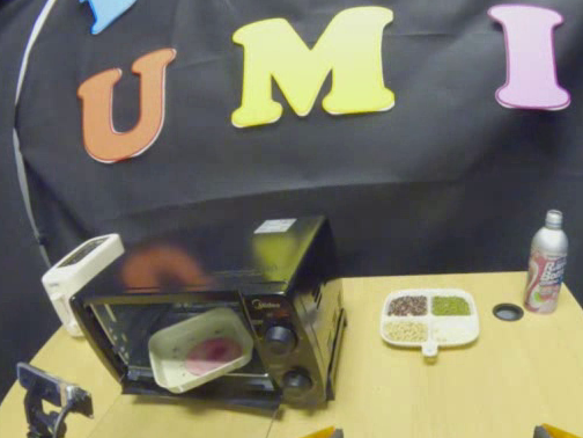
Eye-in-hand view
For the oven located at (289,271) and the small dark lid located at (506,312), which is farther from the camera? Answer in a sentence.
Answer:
When the oven located at (289,271) and the small dark lid located at (506,312) are compared by camera distance, the farther is the small dark lid.
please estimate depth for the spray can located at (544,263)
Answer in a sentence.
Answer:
The spray can located at (544,263) sits 47.2 centimetres from the camera.
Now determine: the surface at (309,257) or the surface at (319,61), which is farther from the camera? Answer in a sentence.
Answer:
From the camera's viewpoint, the farther of the surface at (309,257) and the surface at (319,61) is the surface at (319,61).
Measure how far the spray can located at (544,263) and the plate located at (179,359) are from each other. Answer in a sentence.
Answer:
The 3D distance between the spray can located at (544,263) and the plate located at (179,359) comes to 57.3 centimetres.
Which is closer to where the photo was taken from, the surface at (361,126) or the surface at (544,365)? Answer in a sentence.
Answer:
Of the surface at (361,126) and the surface at (544,365), nearest the camera position is the surface at (544,365).
